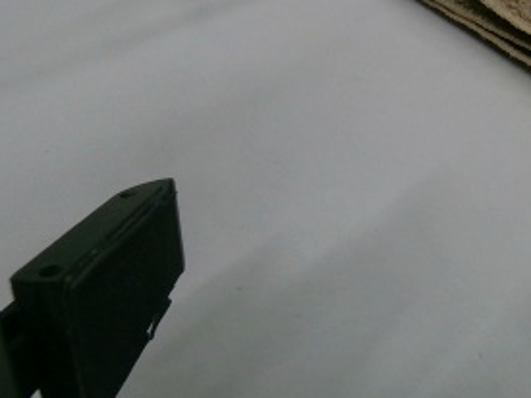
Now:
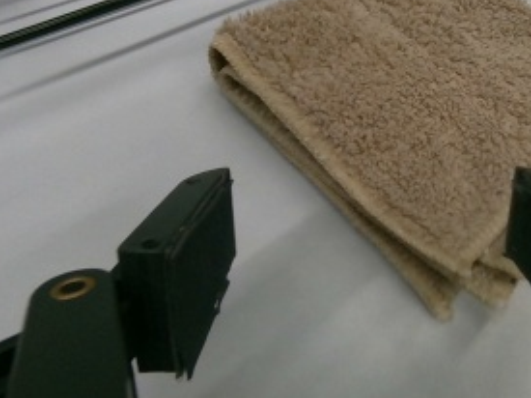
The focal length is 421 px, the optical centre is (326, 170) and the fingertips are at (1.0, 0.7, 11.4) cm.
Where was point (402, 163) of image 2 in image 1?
out of view
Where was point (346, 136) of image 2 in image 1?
out of view
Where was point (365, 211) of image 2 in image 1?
[527, 37]
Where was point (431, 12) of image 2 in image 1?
out of view
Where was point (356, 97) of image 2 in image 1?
out of view
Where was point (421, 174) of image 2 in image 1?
out of view
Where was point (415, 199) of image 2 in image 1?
out of view
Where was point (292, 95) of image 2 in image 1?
out of view
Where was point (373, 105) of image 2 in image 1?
out of view
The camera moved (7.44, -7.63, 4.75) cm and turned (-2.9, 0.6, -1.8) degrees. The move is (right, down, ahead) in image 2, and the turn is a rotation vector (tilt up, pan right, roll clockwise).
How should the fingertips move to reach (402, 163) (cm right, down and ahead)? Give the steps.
Match in image 1: out of view, so can't triangulate
Depth: about 13.8 cm
Right of the camera = (x - centre x) * depth / focal length = (402 - 326) * 13.8 / 421 = 2.5 cm
Down from the camera = (y - centre y) * depth / focal length = (163 - 170) * 13.8 / 421 = -0.2 cm
Offset = (right, down, depth) - fingertips = (2.5, -0.2, 13.8) - (1.0, 0.7, 11.4) = (1.5, -0.9, 2.4) cm
Would the fingertips close on that exact spot? no
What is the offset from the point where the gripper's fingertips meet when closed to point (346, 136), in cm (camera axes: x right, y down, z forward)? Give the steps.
Match in image 1: out of view, so can't triangulate
Depth: about 13.8 cm
Right of the camera = (x - centre x) * depth / focal length = (346 - 326) * 13.8 / 421 = 0.7 cm
Down from the camera = (y - centre y) * depth / focal length = (136 - 170) * 13.8 / 421 = -1.1 cm
Offset = (right, down, depth) - fingertips = (0.7, -1.1, 13.8) - (1.0, 0.7, 11.4) = (-0.3, -1.8, 2.4) cm
Would the fingertips close on that exact spot? no
